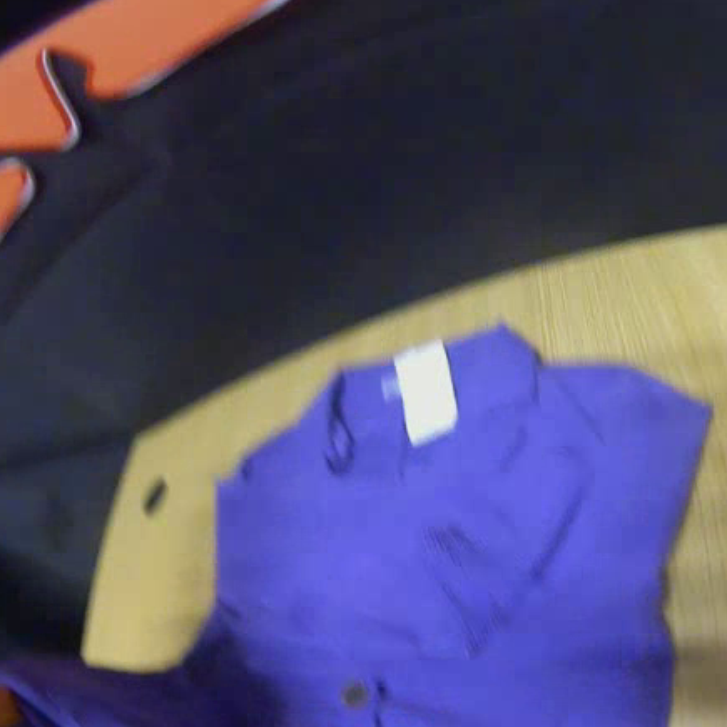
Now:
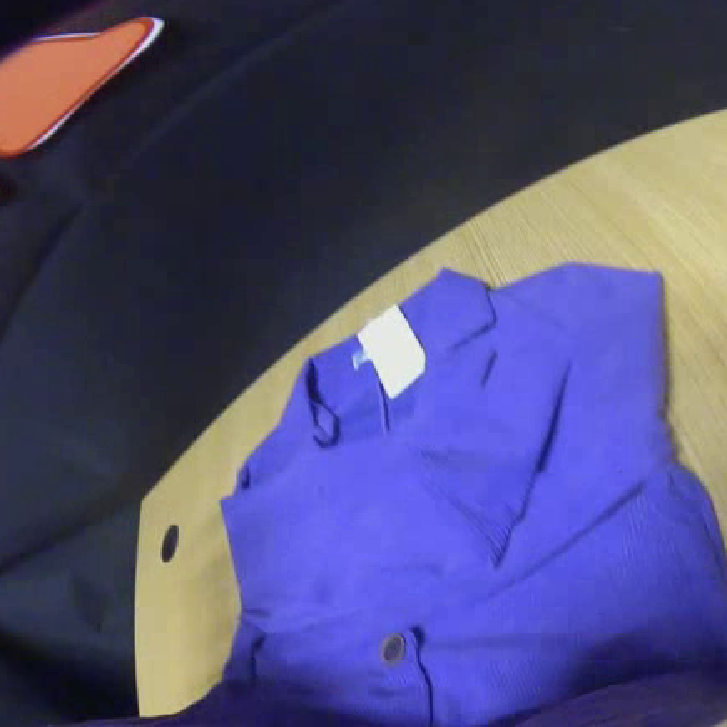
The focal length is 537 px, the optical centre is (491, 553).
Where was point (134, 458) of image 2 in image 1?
[139, 404]
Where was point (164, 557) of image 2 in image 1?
[146, 509]
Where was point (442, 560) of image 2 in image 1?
[418, 633]
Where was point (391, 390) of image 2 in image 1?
[414, 436]
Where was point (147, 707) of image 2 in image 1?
[94, 653]
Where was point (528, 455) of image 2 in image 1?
[528, 560]
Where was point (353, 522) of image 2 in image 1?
[342, 562]
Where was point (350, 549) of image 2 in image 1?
[333, 588]
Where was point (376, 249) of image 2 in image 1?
[439, 269]
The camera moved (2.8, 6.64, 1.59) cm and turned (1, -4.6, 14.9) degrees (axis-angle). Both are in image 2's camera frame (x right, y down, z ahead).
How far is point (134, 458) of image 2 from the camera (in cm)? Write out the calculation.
Match in image 1: (139, 404)
Lens distortion: too large to triangulate
Depth by eye ≈ 60.3 cm
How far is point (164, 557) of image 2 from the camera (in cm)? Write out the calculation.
Match in image 1: (146, 509)
Lens distortion: too large to triangulate
Depth by eye ≈ 62.8 cm
